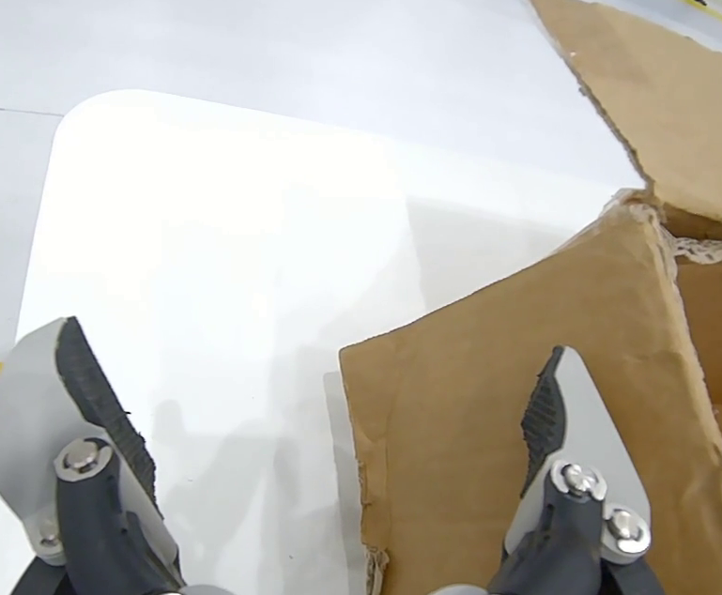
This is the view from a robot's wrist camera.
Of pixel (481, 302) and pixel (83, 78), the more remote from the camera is pixel (83, 78).
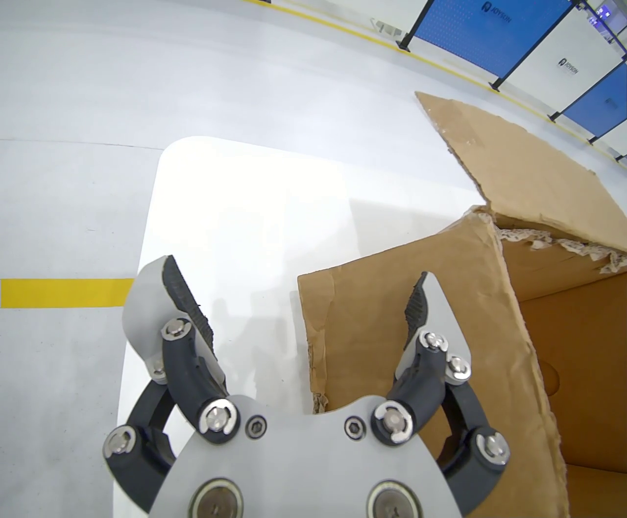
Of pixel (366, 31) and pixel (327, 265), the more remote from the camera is pixel (366, 31).
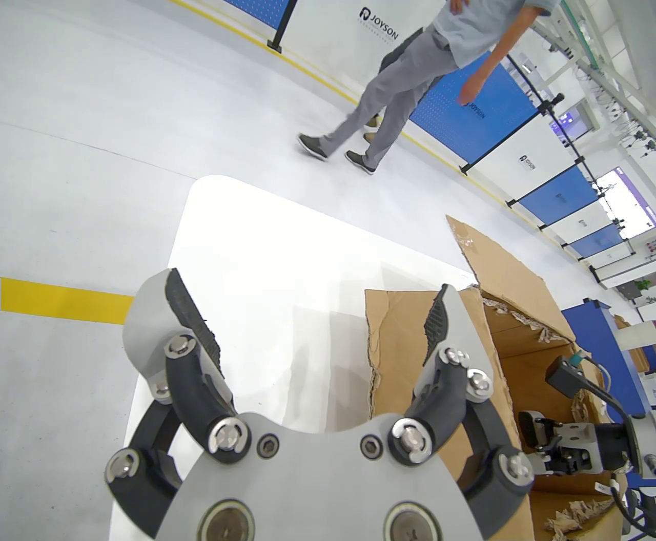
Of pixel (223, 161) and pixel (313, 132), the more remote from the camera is pixel (313, 132).
